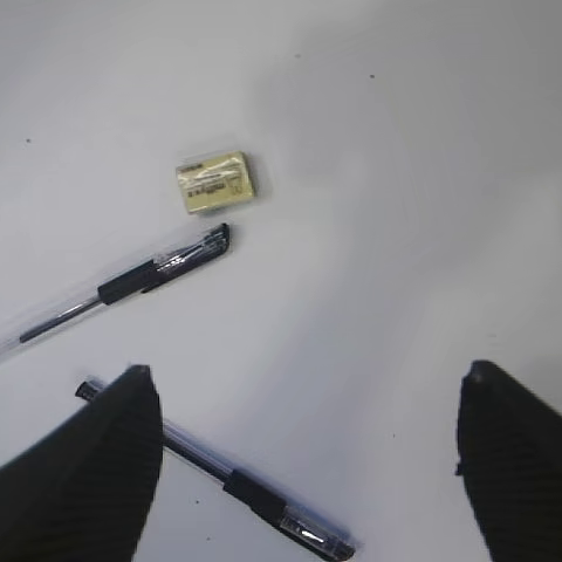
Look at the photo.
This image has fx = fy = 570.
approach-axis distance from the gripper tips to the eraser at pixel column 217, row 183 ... 0.155 m.
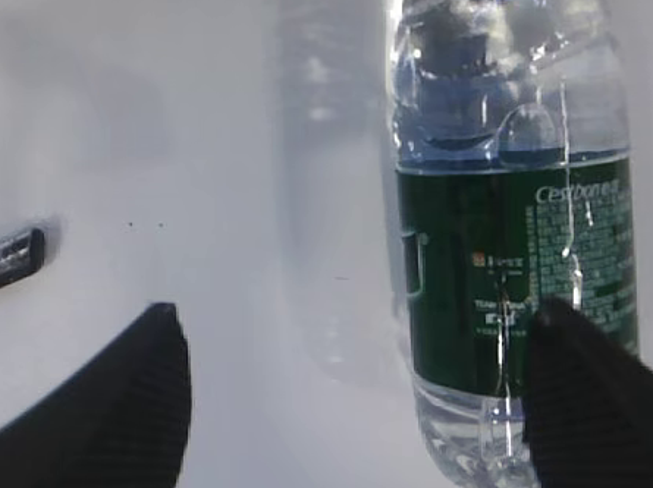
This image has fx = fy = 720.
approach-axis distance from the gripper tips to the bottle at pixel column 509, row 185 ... 0.050 m.
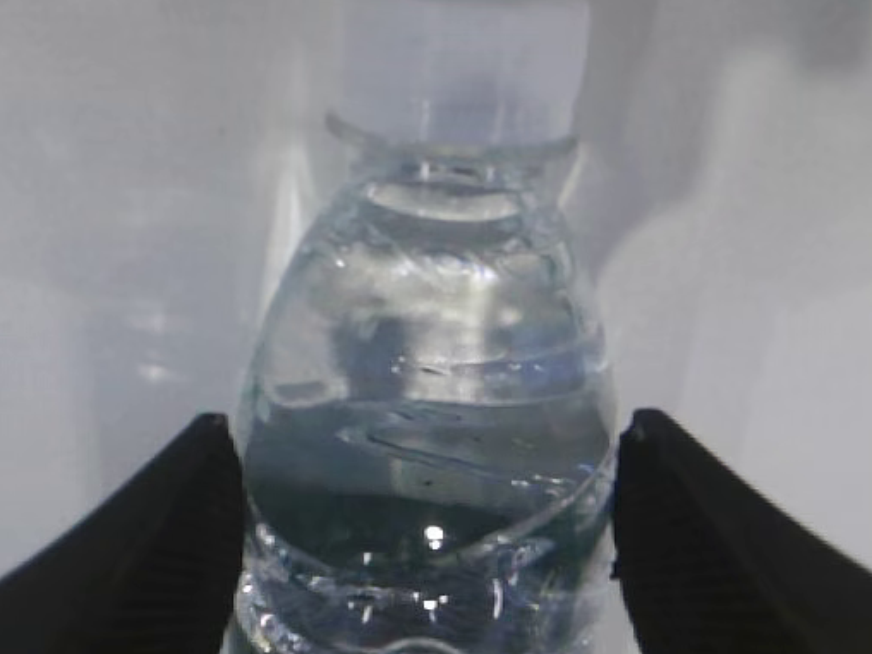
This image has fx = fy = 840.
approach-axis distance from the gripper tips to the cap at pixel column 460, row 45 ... 0.031 m.
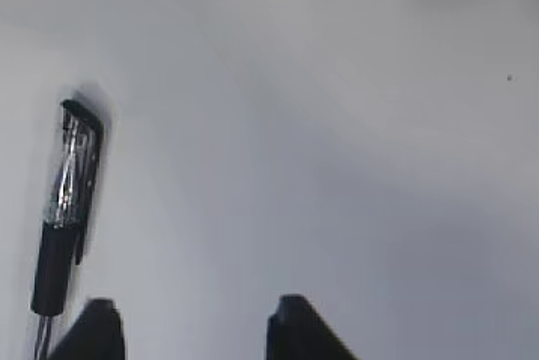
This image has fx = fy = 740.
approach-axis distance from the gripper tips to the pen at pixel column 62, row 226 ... 0.093 m.
